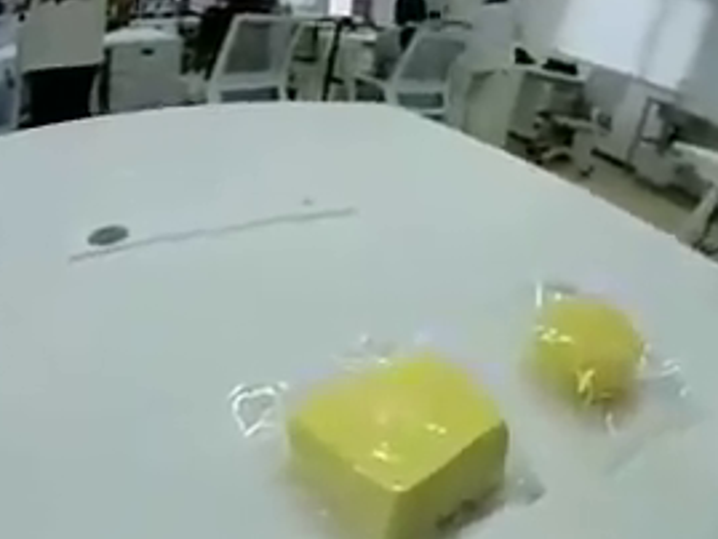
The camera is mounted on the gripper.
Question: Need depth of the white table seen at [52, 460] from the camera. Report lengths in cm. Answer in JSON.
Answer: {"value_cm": 25.9}

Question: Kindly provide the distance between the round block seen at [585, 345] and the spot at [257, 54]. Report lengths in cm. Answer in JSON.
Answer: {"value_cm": 262.7}

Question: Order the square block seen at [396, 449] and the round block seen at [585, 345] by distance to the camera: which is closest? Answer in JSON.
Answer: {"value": "square block"}

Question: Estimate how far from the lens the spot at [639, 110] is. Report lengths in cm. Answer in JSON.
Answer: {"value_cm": 438.6}

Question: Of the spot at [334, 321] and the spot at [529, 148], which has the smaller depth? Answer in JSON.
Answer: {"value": "spot at [334, 321]"}

